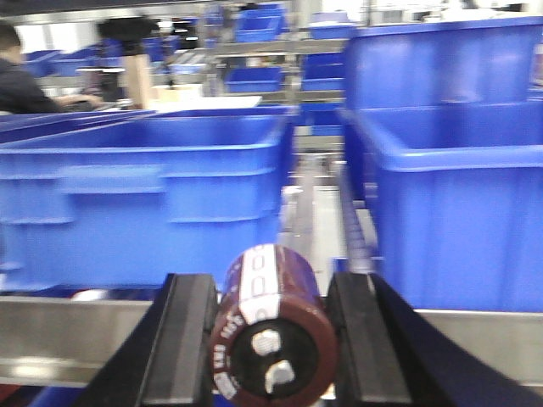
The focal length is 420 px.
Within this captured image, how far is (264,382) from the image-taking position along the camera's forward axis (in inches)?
4.02

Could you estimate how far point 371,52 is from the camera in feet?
2.527

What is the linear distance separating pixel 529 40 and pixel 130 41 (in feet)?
5.046

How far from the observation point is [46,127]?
2.777 ft

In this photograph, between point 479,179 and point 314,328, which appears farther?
point 479,179

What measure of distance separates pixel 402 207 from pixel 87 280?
0.343 m

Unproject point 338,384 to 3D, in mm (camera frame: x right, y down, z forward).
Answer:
(16, 43, 96)

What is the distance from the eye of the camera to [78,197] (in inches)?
17.32

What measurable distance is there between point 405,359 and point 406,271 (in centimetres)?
36.5

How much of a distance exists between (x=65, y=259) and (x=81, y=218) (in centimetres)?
5.3

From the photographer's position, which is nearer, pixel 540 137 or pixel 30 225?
pixel 30 225

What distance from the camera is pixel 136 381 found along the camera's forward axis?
0.078 meters

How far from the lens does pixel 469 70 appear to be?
2.529ft

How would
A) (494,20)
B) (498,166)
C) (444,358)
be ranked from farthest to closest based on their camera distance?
(494,20), (498,166), (444,358)

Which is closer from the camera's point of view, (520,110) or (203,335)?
(203,335)

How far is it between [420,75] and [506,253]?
1.583 feet

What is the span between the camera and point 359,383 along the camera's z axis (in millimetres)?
80

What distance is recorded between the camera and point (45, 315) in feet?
1.612

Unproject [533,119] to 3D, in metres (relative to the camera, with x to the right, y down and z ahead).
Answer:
(0.473, -0.134, 0.759)

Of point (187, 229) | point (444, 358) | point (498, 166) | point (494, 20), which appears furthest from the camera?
point (494, 20)

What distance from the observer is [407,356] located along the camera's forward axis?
0.083 meters

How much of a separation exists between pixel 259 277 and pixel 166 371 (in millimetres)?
36

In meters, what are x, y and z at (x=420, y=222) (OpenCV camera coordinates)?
(0.142, 0.028, 0.398)
